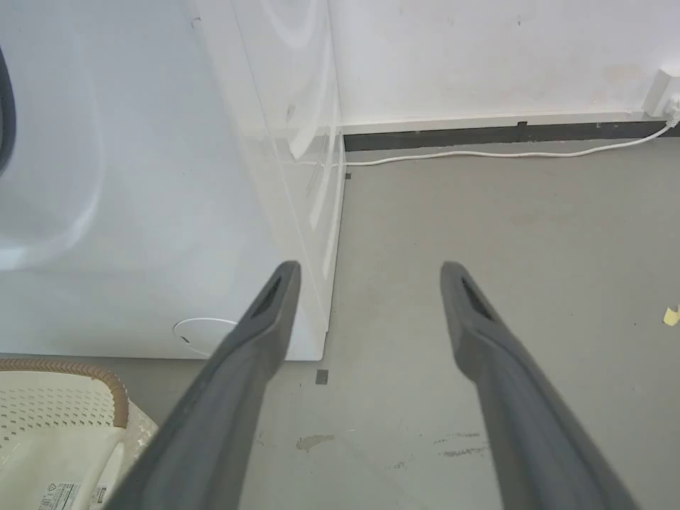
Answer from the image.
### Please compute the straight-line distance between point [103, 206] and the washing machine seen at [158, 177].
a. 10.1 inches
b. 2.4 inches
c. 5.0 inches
b

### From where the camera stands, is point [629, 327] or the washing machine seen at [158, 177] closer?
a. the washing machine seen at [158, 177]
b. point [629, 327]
a

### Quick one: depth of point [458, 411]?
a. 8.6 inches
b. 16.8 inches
b

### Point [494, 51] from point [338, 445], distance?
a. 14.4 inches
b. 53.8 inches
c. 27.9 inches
c

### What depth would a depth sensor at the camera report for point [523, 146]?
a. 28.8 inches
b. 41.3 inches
a

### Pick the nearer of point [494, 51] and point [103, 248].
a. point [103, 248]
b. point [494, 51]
a

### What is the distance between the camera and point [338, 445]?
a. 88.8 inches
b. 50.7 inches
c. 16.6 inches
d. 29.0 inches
c

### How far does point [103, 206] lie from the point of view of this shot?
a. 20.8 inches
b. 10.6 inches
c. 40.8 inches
b

